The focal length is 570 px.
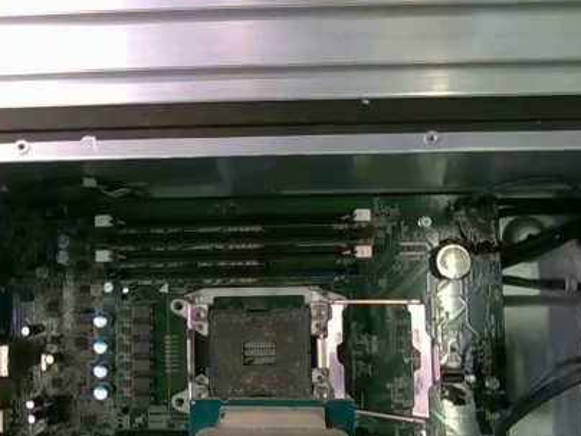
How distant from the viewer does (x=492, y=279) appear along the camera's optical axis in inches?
13.56

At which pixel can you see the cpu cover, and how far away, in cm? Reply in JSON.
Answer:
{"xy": [386, 357], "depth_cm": 33.4}

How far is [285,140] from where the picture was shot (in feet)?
0.629

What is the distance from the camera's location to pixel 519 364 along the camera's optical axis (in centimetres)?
35.4

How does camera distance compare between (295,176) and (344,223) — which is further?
(344,223)

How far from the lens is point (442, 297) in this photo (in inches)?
13.40

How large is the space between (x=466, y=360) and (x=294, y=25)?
0.232 m

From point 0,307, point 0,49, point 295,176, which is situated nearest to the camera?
point 295,176

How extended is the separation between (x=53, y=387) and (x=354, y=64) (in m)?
0.271

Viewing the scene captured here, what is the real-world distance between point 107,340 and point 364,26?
253mm

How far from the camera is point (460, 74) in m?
0.376

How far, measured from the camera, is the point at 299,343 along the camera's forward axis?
0.329 metres

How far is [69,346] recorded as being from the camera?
1.055 feet

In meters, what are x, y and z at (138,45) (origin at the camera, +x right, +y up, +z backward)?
(-0.098, 0.111, -0.364)

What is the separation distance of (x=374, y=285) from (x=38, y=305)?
19.9 cm

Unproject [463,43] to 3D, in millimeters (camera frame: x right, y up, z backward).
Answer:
(110, 111, -379)

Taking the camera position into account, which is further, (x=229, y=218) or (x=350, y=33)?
(x=350, y=33)

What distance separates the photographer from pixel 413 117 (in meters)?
0.195
